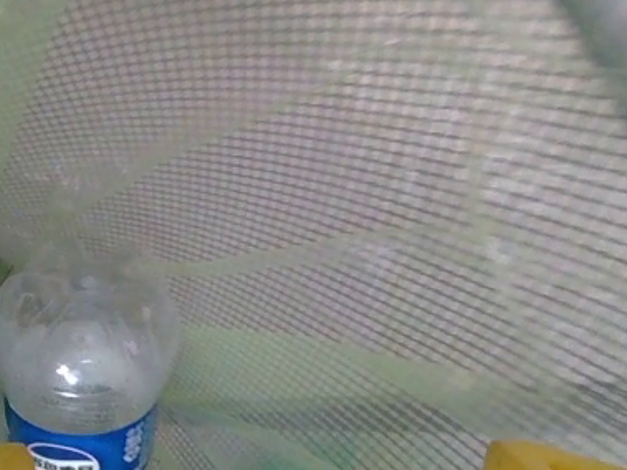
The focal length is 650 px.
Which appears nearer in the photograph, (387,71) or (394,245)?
(387,71)

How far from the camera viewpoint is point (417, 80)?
0.417ft

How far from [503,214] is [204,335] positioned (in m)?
0.122

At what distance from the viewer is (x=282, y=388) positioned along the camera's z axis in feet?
0.681

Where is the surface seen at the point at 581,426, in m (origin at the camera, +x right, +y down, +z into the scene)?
(0.056, 0.040, 0.141)

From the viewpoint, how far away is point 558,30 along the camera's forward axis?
11.4 cm

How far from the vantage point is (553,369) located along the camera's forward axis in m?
0.142

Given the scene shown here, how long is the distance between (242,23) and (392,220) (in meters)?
0.055

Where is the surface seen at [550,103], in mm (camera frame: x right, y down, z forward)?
(42, -24, 121)

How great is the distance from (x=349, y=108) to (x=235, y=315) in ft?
0.308

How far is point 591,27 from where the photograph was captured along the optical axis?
0.113 metres

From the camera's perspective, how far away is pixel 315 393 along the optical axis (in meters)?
0.199

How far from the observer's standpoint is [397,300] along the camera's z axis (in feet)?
0.540

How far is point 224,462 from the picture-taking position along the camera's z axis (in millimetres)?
237

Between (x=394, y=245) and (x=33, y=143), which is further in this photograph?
(x=33, y=143)

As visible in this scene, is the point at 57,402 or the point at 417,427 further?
the point at 57,402
